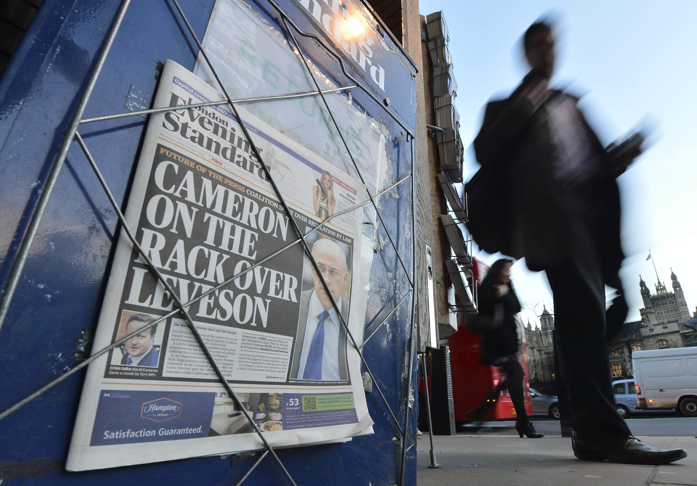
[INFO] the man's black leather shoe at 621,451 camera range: 1.31 meters
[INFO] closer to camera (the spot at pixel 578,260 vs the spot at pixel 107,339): the spot at pixel 107,339
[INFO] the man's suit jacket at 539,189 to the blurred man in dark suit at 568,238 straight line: 0.23 meters
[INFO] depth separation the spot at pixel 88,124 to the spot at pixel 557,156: 0.97 meters
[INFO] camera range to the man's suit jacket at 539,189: 1.63 meters
